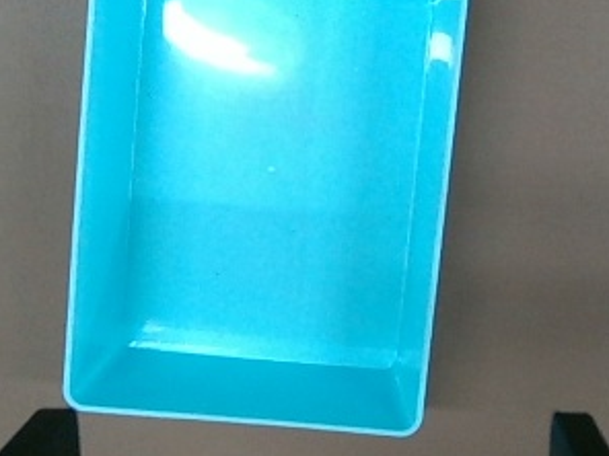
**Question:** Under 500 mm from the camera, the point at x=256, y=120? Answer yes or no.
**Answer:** No.

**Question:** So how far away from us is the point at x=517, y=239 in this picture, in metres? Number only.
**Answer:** 0.626

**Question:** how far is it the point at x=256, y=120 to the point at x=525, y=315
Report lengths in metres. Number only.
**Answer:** 0.265

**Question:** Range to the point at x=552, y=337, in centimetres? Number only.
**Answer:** 63.9

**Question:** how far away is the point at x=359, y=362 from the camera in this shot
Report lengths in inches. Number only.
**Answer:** 25.5

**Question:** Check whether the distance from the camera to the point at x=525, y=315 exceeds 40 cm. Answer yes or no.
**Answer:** Yes.

